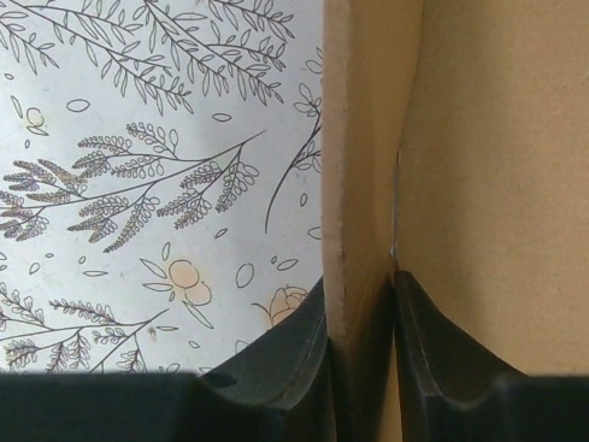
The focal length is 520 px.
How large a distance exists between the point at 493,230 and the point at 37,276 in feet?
0.514

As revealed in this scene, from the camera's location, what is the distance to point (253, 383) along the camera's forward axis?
7.3cm

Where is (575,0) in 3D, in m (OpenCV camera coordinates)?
(0.065, -0.052, 0.111)

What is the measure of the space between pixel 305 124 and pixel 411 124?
3.2cm

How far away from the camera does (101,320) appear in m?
0.195

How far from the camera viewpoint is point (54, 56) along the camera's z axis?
16.8 cm

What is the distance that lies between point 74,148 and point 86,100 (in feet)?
0.054

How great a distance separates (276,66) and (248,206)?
1.68 inches

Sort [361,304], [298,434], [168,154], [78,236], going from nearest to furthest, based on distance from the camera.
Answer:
[298,434] < [361,304] < [168,154] < [78,236]

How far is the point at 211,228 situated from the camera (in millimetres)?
169

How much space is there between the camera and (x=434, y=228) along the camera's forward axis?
13.9 cm

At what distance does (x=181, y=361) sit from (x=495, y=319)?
0.109 m

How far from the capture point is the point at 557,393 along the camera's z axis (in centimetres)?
3.1

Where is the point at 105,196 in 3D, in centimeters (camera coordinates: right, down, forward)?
(-5.9, -0.8, 17.8)

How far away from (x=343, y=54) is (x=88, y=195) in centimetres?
11.9

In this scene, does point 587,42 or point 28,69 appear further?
point 28,69

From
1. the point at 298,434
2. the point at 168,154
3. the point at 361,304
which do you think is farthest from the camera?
the point at 168,154

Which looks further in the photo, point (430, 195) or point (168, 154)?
point (168, 154)

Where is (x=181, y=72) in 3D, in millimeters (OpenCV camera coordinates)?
(-32, -43, 156)

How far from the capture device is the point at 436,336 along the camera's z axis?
0.092 meters

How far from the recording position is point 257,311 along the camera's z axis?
0.568 ft

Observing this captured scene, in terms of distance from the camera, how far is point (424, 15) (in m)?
0.123

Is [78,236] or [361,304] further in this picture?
[78,236]
